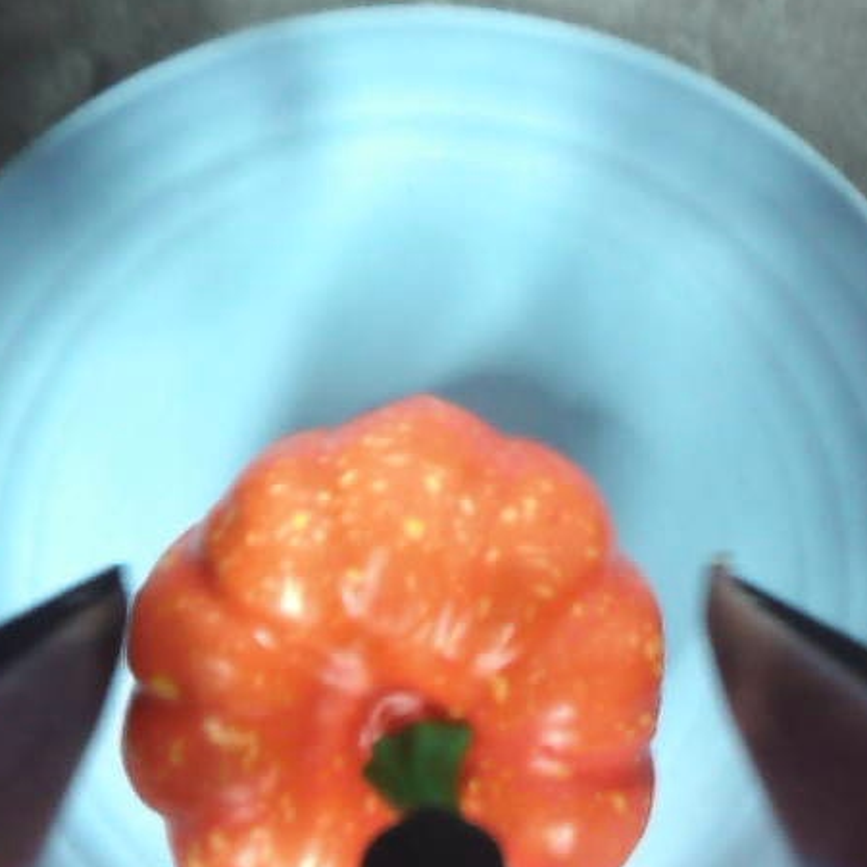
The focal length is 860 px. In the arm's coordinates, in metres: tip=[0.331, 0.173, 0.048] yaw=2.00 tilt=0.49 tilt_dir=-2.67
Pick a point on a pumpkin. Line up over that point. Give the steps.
Pumpkin: at (404, 654)
Spot straight below the gripper: (418, 587)
Offset right in the image ~ -0.001 m
Offset up in the image ~ -0.007 m
Image right, in the arm's axes = (cos(yaw), sin(yaw)) = (cos(2.00), sin(2.00)) = (-0.416, 0.909)
Image up, in the arm's axes = (-sin(yaw), cos(yaw)) = (-0.909, -0.416)
Move = offset right * image right + offset up * image up = -0.001 * (-0.416, 0.909) + (-0.007) * (-0.909, -0.416) = (0.007, 0.002) m
New position = tip + move = (0.331, 0.173) + (0.007, 0.002) = (0.338, 0.175) m
Distance to move = sqrt(0.007**2 + 0.002**2) = 0.007 m
Already lined up (within 0.02 m)? 0.007 < 0.02, so yes
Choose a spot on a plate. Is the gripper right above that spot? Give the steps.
Plate: at (404, 212)
Spot straight below the gripper: (418, 587)
Offset right in the image ~ -0.004 m
Offset up in the image ~ 0.071 m
Image right, in the arm's axes = (cos(yaw), sin(yaw)) = (cos(2.00), sin(2.00)) = (-0.416, 0.909)
Image up, in the arm's axes = (-sin(yaw), cos(yaw)) = (-0.909, -0.416)
Move = offset right * image right + offset up * image up = -0.004 * (-0.416, 0.909) + 0.071 * (-0.909, -0.416) = (-0.063, -0.033) m
New position = tip + move = (0.331, 0.173) + (-0.063, -0.033) = (0.268, 0.140) m
Distance to move = sqrt((-0.063)**2 + (-0.033)**2) = 0.071 m
Lined up (within 0.02 m)? 0.071 >= 0.02, so no
